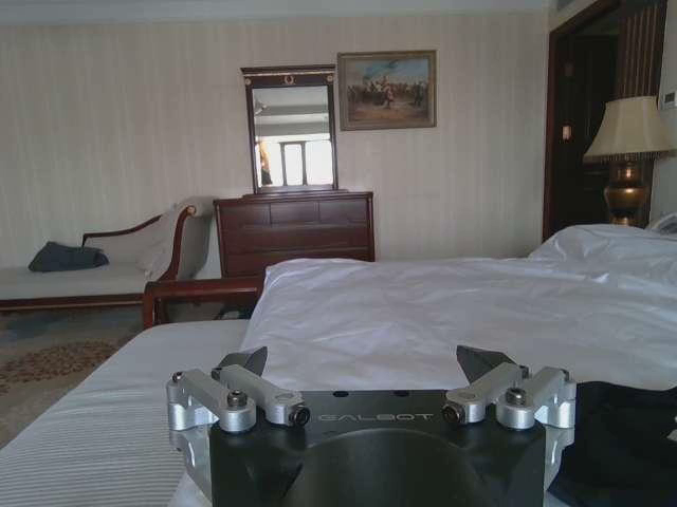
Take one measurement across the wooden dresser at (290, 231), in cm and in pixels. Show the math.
Actual size ≈ 111.2 cm
Edges: (219, 239), (372, 222)
Size in pixels = √((372 − 219)² + (239 − 222)²) = 154 px
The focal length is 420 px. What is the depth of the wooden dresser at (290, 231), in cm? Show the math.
Depth = focal length × actual size ÷ size in pixels = 420 × 111.2 ÷ 154 = 303.3 cm
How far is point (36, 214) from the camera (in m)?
3.31
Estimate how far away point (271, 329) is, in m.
0.91
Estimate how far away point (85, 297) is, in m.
2.73
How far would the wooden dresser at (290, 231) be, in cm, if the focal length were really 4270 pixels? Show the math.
Depth = focal length × actual size ÷ size in pixels = 4270 × 111.2 ÷ 154 = 3083.3 cm
